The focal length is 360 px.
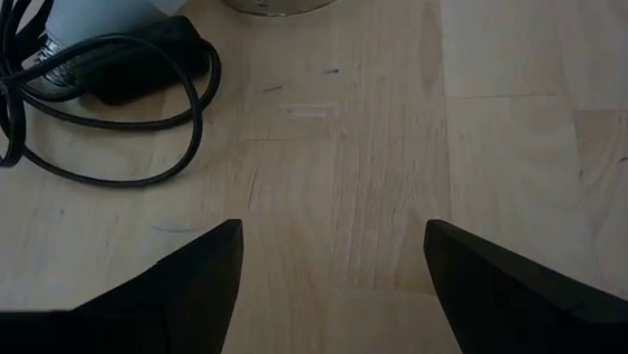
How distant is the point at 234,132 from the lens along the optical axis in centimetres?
18.3

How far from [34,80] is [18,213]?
0.072 m

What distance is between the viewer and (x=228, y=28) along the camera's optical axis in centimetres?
20.6

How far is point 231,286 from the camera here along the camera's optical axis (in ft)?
0.307

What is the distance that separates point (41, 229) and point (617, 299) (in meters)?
0.226

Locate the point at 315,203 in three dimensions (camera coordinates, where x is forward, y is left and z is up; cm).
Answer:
(16.2, 0.0, -1.2)

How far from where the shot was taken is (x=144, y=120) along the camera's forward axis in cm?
18.8

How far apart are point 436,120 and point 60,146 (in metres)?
0.200

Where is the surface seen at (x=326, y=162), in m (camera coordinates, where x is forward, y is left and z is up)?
(0.169, -0.006, 0.007)

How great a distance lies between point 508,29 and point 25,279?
0.269 metres

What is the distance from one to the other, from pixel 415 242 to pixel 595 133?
0.088m

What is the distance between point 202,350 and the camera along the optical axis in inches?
2.94

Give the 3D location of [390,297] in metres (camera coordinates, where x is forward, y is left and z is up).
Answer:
(0.143, -0.030, -0.047)

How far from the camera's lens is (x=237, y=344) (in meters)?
0.144

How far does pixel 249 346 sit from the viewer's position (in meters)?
0.143

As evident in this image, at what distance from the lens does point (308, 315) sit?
0.475 ft

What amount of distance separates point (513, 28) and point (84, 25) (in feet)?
0.685

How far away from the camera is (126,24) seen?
0.553ft
